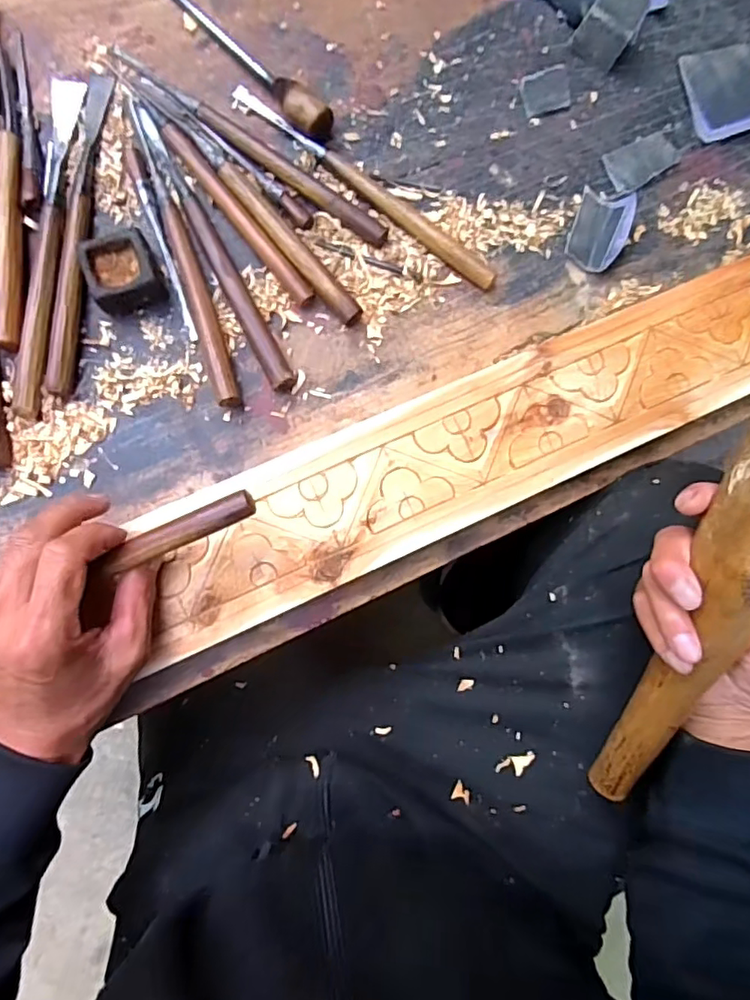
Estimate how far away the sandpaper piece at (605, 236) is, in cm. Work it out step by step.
Endpoints: (622, 195), (592, 274)
Actual size ≈ 6.7 cm
Size in the image = sqrt((622 - 592)^2 + (274 - 195)^2) = 85 px
Focal length ≈ 580 px
Depth = focal length * actual size / size in the image = 580 * 6.7 / 85 = 45.7 cm
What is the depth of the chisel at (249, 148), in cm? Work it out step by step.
Endpoints: (113, 51), (387, 241)
Actual size ≈ 25.7 cm
Size in the image = sqrt((387 - 113)^2 + (241 - 51)^2) = 333 px
Depth = focal length * actual size / size in the image = 580 * 25.7 / 333 = 44.8 cm
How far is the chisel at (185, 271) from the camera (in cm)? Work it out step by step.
Endpoints: (137, 101), (231, 409)
Actual size ≈ 23.9 cm
Size in the image = sqrt((231 - 137)^2 + (409 - 101)^2) = 322 px
Depth = focal length * actual size / size in the image = 580 * 23.9 / 322 = 43.0 cm
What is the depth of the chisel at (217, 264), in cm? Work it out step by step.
Endpoints: (137, 109), (288, 391)
Actual size ≈ 23.9 cm
Size in the image = sqrt((288 - 137)^2 + (391 - 109)^2) = 320 px
Depth = focal length * actual size / size in the image = 580 * 23.9 / 320 = 43.3 cm
